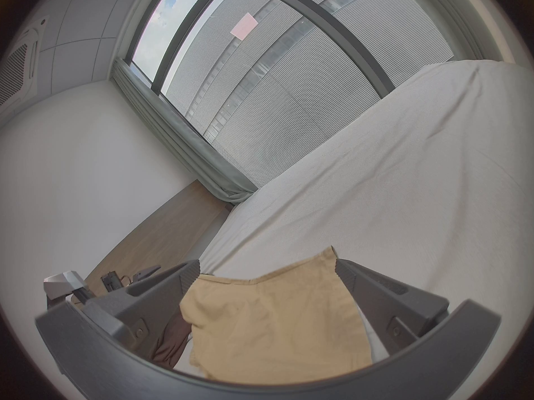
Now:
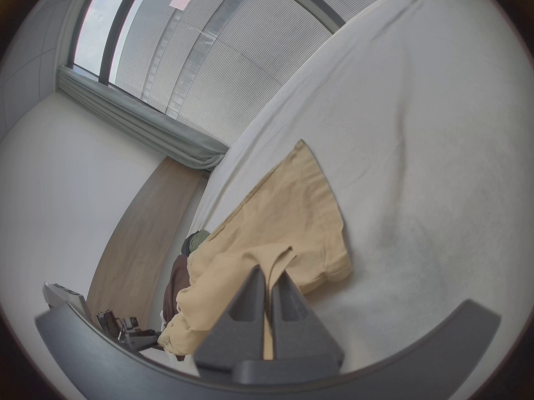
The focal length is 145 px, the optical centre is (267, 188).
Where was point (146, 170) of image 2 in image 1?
[173, 188]
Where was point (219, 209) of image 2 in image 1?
[233, 263]
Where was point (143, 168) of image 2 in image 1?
[170, 185]
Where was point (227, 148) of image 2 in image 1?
[255, 188]
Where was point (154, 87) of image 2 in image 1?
[199, 108]
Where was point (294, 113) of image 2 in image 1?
[330, 198]
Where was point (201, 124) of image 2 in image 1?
[236, 159]
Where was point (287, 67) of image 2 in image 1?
[329, 122]
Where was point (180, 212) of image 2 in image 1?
[194, 238]
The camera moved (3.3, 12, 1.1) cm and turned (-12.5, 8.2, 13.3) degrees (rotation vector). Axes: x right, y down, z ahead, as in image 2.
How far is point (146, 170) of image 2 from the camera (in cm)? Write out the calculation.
In image 1: (173, 188)
Lens distortion: too large to triangulate
Depth ≈ 102.1 cm
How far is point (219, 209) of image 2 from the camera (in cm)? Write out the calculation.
In image 1: (233, 263)
Lens distortion: too large to triangulate
Depth ≈ 52.3 cm
